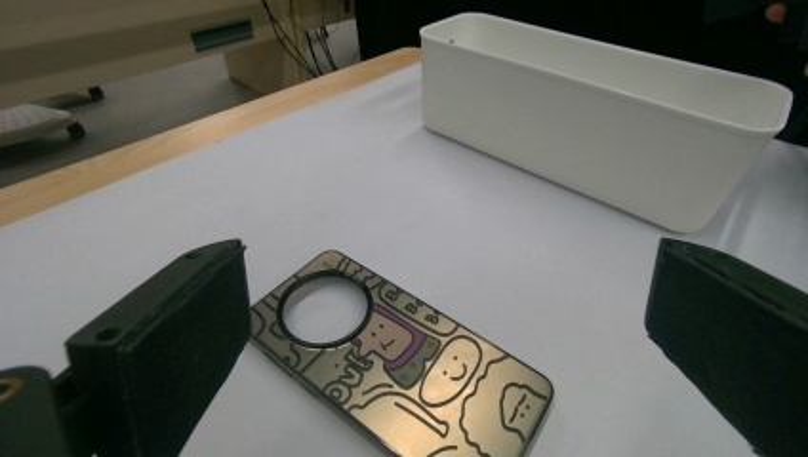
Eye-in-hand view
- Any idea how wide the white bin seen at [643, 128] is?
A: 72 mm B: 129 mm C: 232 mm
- B: 129 mm
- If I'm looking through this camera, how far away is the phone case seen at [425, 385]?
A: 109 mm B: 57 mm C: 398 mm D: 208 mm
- D: 208 mm
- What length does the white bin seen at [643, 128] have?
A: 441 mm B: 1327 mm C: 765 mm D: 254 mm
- D: 254 mm
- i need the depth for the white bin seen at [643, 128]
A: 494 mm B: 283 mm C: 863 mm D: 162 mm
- B: 283 mm
